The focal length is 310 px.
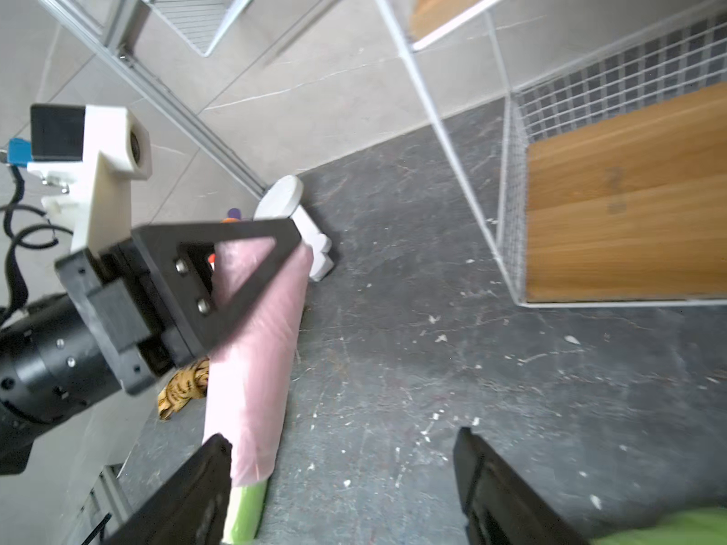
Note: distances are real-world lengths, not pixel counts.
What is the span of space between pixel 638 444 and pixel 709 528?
0.172 ft

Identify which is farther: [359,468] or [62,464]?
[62,464]

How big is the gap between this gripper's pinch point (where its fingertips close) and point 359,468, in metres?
0.255

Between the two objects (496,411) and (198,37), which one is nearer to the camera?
(496,411)

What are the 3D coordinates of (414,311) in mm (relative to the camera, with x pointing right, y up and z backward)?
(59, -43, -364)

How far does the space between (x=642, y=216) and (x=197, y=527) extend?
34.9 cm

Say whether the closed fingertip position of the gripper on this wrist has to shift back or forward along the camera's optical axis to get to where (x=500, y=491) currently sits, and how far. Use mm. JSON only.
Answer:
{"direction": "back", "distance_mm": 26}

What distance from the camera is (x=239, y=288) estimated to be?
149 millimetres

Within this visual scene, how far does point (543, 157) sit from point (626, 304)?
0.175 metres

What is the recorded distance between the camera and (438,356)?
320mm

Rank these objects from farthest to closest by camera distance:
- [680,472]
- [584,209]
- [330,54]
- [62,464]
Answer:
[62,464], [330,54], [584,209], [680,472]

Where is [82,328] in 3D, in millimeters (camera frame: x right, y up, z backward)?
(-128, -24, -132)

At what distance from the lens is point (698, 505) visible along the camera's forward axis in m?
0.188

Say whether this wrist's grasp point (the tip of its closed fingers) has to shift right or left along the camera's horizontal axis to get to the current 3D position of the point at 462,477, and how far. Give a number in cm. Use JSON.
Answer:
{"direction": "right", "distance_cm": 3.3}

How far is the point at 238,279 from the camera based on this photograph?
0.504ft

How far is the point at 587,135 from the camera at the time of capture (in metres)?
0.333

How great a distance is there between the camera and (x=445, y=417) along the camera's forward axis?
0.288m

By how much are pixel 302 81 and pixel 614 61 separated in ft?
1.529

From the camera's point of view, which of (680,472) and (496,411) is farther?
(496,411)

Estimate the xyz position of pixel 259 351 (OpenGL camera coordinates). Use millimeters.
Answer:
(-56, -39, -158)

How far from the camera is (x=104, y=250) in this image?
13.2 centimetres

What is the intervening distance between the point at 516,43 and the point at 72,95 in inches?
32.10

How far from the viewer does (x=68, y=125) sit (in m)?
0.143

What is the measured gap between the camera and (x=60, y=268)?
114 millimetres

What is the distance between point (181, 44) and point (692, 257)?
2.665 ft

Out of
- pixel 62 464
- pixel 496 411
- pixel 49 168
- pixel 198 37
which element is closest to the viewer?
pixel 49 168

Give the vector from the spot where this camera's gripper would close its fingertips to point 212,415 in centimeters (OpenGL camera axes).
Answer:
(-7.6, -2.0, -6.2)
